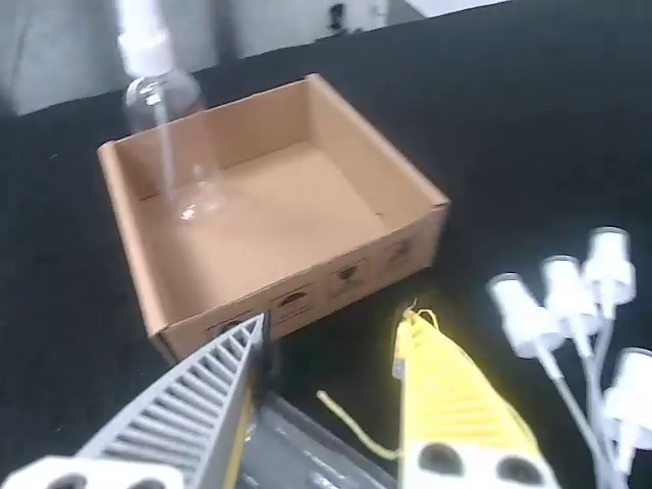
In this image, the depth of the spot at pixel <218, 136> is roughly 13.8 inches.
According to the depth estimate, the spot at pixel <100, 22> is 19.3 inches from the camera.
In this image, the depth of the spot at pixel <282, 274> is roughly 11.7 inches.
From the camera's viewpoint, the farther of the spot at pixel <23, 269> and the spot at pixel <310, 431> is the spot at pixel <23, 269>.
